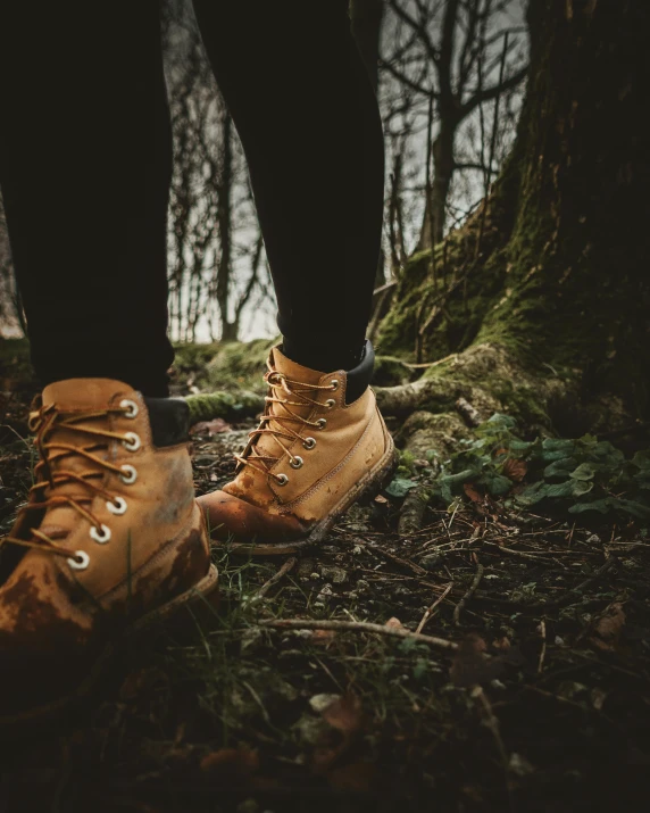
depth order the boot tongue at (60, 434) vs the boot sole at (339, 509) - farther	the boot sole
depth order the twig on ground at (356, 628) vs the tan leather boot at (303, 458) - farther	the tan leather boot
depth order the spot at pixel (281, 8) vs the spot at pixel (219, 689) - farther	the spot at pixel (281, 8)
